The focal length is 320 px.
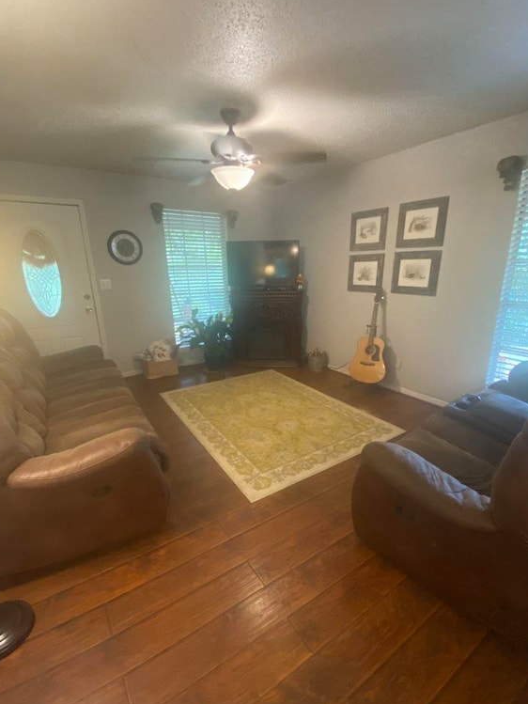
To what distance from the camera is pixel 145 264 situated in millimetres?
4066

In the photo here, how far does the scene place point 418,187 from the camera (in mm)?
3061

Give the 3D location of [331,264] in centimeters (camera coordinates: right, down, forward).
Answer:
(87, -111, 409)

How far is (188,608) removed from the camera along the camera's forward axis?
49.9 inches

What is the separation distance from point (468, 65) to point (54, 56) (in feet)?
7.21

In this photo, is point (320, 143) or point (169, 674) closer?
point (169, 674)

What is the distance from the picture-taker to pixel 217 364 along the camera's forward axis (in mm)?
4336

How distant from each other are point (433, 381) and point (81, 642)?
323 centimetres

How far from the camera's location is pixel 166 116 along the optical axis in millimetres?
2339

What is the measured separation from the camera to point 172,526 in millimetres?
1700

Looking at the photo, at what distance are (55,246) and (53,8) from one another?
2550 mm

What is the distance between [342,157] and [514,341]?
2.41 metres

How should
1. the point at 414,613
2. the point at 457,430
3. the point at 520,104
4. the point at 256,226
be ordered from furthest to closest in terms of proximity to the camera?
1. the point at 256,226
2. the point at 520,104
3. the point at 457,430
4. the point at 414,613

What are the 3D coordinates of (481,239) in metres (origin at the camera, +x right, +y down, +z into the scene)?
(1.83, -0.94, 2.65)

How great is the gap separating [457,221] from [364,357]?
153 cm

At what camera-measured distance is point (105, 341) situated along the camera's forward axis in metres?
3.97

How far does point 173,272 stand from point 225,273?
765 millimetres

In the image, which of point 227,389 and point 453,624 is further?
point 227,389

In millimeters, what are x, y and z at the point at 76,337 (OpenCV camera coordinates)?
(-2218, -154, 3806)

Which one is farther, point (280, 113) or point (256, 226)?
point (256, 226)

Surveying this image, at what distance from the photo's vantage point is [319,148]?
121 inches

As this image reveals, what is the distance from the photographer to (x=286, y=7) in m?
1.41

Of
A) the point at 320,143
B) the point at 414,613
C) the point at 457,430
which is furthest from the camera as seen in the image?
the point at 320,143
